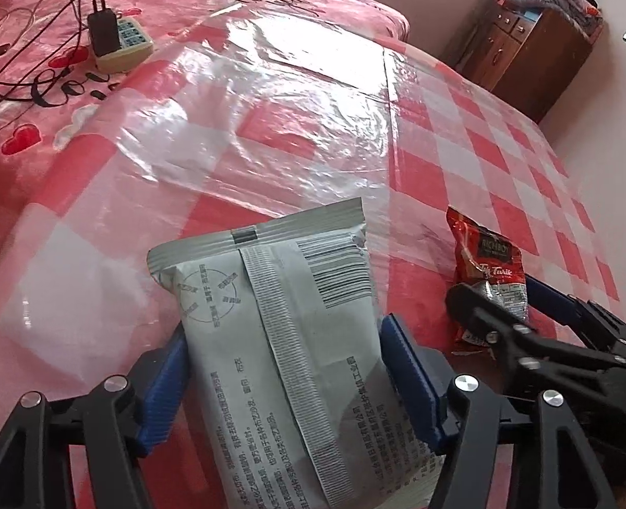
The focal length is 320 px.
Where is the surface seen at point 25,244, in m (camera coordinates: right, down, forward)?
(-0.118, -0.002, 0.092)

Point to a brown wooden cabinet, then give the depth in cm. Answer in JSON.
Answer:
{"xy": [533, 52], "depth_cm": 97.2}

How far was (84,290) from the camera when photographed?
0.110 metres

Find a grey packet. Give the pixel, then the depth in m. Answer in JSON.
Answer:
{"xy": [290, 366], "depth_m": 0.099}

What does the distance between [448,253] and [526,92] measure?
152.8 centimetres

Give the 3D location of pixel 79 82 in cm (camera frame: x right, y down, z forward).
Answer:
(-32.9, -24.2, 31.3)

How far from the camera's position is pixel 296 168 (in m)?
0.194

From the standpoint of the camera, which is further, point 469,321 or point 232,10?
point 232,10

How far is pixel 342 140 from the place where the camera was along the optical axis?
0.744 ft

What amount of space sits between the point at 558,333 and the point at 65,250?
0.326 m

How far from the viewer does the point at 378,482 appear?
8.8cm

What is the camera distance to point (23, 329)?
83 millimetres

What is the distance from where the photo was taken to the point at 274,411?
92 millimetres

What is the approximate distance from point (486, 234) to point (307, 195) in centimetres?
11.8

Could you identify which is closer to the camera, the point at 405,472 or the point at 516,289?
the point at 405,472

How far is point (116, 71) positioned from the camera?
0.349 meters

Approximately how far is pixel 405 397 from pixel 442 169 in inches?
8.51

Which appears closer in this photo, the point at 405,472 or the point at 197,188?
the point at 405,472

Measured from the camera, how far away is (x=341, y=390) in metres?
0.099
